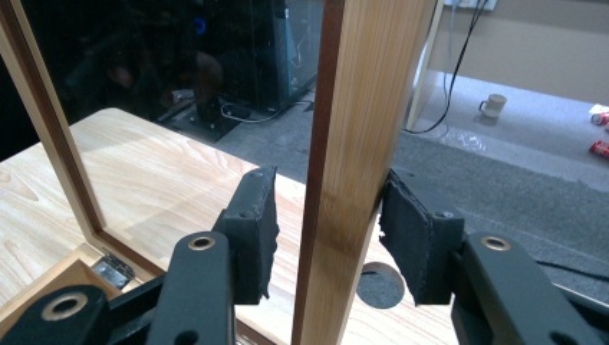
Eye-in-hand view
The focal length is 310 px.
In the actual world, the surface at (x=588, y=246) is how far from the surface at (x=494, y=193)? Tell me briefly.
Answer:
Estimated: 0.332 m.
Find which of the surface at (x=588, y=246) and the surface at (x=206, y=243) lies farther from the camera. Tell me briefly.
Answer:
Farther: the surface at (x=588, y=246)
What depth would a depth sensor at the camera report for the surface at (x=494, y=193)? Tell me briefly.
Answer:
Estimated at 1.274 m.
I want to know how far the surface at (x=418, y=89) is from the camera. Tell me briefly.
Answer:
Roughly 1.463 m from the viewpoint.
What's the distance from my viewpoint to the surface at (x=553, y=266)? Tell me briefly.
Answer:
Maybe 1.036 m.
